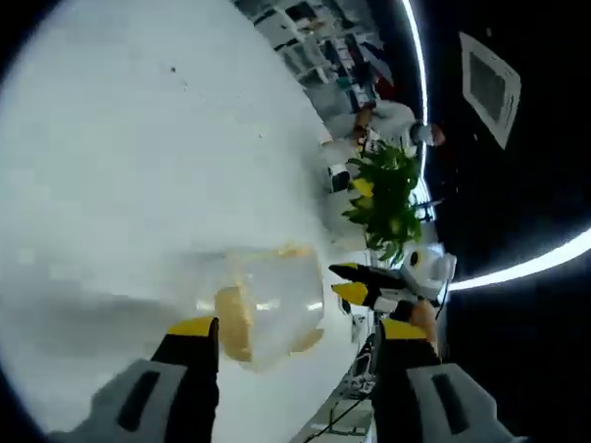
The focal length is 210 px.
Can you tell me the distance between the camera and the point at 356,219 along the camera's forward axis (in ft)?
1.807

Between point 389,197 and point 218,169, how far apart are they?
1.455 ft

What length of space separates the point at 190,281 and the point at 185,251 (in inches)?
1.18

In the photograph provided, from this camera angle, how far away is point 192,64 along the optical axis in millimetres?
206

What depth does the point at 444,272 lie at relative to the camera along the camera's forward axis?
0.243 m

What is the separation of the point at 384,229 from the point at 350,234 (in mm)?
103

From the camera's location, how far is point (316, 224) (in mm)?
551

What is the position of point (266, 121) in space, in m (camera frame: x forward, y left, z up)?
(0.390, 0.061, 0.207)

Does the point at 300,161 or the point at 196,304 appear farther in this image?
the point at 300,161

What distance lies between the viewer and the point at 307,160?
59.0 cm

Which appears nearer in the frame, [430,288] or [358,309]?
[430,288]

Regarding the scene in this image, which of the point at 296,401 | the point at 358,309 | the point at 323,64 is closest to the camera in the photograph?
the point at 296,401

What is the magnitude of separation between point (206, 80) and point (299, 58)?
2665mm

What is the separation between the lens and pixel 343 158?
2.573 feet

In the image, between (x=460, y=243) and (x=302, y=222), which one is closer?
(x=302, y=222)

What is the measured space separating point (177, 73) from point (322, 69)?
2.808 m

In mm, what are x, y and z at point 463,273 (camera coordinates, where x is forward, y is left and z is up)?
(3097, -3427, -1058)

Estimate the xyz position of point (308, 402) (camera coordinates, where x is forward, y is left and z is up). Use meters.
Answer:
(0.323, -0.027, -0.395)

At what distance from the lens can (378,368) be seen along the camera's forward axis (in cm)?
6.6

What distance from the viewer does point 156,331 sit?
12.6 centimetres

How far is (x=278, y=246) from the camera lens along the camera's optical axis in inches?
13.68

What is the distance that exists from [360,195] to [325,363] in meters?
0.476

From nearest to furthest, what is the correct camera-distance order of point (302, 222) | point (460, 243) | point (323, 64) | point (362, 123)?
point (302, 222) → point (362, 123) → point (323, 64) → point (460, 243)
